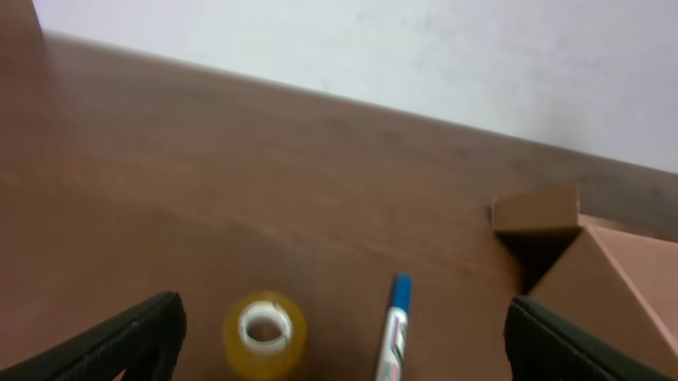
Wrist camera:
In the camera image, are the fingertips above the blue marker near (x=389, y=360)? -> yes
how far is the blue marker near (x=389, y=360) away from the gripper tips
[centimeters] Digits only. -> 15.9
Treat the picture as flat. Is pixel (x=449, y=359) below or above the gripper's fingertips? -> below
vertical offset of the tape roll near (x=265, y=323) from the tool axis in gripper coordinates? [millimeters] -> down 122
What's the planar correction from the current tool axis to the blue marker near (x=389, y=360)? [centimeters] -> right 3.2, down 13.1
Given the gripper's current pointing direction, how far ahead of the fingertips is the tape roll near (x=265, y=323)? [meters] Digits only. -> 0.109
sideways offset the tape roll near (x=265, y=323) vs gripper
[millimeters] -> left 55
